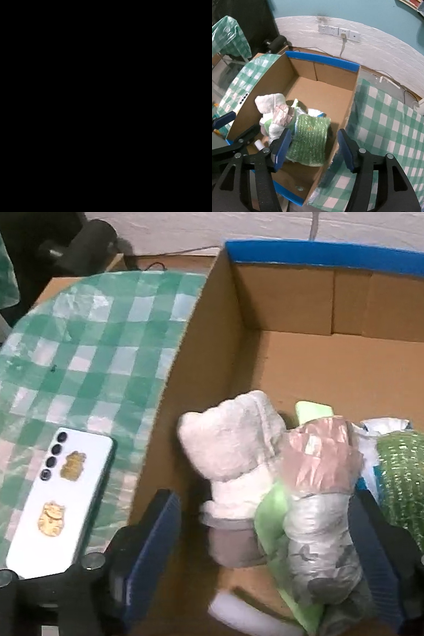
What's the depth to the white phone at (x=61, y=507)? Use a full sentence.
Along the camera's viewing axis, the white phone at (x=61, y=507) is 0.287 meters out.
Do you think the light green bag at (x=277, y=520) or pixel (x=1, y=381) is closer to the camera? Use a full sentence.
The nearer to the camera, of the light green bag at (x=277, y=520) and pixel (x=1, y=381), is the light green bag at (x=277, y=520).
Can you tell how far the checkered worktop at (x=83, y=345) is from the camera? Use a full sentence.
The photo places the checkered worktop at (x=83, y=345) at a depth of 0.386 meters.
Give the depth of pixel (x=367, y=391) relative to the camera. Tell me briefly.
In camera coordinates, pixel (x=367, y=391) has a depth of 0.283 meters.
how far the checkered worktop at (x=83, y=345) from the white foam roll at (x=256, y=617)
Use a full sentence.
The distance from the checkered worktop at (x=83, y=345) to the white foam roll at (x=256, y=617) is 0.346 meters.
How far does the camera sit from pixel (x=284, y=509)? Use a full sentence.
From where the picture was taken, pixel (x=284, y=509) is about 0.189 meters away.
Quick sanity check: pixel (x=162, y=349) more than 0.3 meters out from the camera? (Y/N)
Y
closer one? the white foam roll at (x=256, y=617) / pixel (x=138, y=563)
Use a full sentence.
In this photo, of the white foam roll at (x=256, y=617) and pixel (x=138, y=563), the one closer to the camera is pixel (x=138, y=563).
